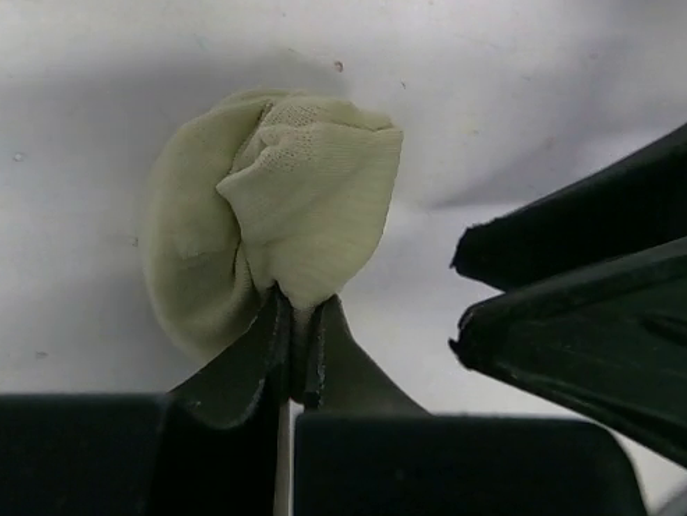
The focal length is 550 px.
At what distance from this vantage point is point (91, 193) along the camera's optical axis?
13.0 centimetres

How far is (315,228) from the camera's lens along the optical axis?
5.01 inches

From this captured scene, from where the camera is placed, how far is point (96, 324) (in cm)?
13.8

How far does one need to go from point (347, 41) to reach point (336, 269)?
0.073 metres

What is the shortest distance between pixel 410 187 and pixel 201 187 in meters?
0.081

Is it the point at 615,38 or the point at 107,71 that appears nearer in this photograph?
the point at 107,71

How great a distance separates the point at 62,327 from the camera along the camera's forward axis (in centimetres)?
13.4

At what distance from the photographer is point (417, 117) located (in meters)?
0.180

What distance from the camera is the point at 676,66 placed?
0.261 meters

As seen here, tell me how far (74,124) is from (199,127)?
0.029 meters

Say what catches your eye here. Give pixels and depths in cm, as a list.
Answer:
- short cream fabric sock (278,214): 12.5 cm
- white worktop (55,11): 11.6 cm

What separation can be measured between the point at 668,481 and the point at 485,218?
29.1 centimetres

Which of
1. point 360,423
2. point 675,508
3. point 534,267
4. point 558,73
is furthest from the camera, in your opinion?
point 675,508

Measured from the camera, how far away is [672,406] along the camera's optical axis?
10.6 cm

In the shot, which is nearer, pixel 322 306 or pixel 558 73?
pixel 322 306

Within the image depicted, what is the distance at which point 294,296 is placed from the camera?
0.430 ft

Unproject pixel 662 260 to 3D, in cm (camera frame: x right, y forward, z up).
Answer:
(5.6, 9.7, 0.0)

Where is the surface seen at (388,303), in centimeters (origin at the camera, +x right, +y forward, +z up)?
(1.6, 19.3, -1.6)
